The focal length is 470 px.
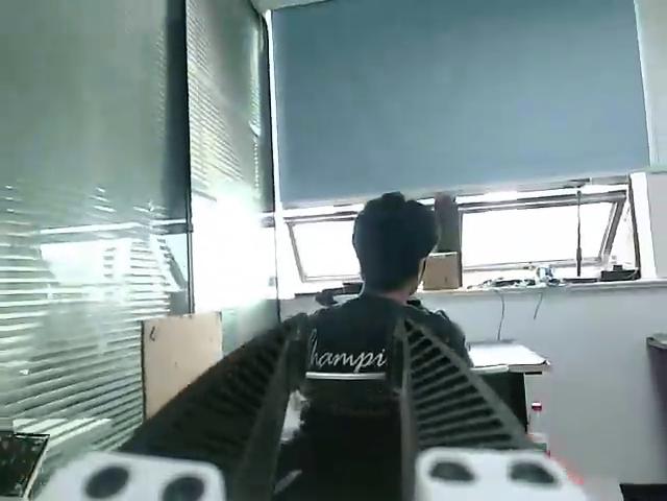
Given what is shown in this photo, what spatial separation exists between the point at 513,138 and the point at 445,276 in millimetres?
663

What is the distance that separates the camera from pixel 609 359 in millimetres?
2015

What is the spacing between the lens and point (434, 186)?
208.4cm

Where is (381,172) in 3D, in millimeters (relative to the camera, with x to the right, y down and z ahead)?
(171, -354, 2127)

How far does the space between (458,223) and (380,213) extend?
1231 mm

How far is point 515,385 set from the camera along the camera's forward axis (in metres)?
1.68

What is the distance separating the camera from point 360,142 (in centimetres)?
214.5

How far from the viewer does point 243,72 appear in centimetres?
199.8

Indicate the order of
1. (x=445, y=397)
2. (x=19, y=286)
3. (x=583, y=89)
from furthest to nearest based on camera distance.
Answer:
(x=583, y=89), (x=19, y=286), (x=445, y=397)

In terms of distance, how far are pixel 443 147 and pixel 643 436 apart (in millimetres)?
1485

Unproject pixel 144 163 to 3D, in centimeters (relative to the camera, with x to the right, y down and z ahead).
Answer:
(-55.8, -24.4, 131.6)

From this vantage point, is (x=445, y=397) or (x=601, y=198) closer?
(x=445, y=397)

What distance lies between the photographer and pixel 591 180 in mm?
1998

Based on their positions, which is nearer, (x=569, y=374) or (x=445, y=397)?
(x=445, y=397)

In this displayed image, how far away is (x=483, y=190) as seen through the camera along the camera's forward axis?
6.708 feet

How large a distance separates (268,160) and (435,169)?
76.7 cm

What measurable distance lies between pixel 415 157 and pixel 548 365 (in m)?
1.02

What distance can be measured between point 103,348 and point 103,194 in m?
0.37

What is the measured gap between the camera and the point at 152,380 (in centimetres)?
124.2

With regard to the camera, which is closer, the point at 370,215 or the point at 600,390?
the point at 370,215

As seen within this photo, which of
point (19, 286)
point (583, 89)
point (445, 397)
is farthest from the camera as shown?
point (583, 89)

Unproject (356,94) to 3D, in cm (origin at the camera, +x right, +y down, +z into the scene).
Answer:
(5.8, -71.2, 214.4)

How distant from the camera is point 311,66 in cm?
218.3
